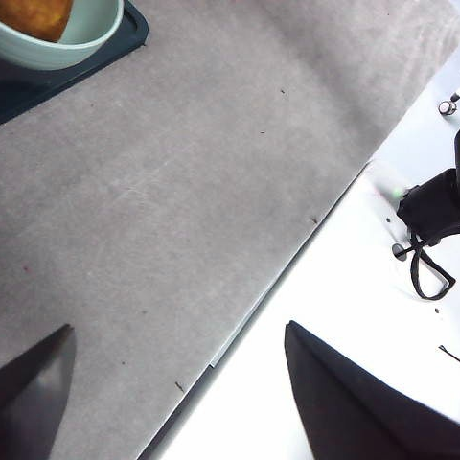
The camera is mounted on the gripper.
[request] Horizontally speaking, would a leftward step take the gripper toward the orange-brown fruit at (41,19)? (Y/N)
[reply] Y
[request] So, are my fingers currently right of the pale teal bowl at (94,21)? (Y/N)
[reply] Y
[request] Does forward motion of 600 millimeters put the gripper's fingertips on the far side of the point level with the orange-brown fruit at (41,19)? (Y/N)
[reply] Y
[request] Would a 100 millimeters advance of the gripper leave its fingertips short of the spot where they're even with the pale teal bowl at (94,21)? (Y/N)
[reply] Y
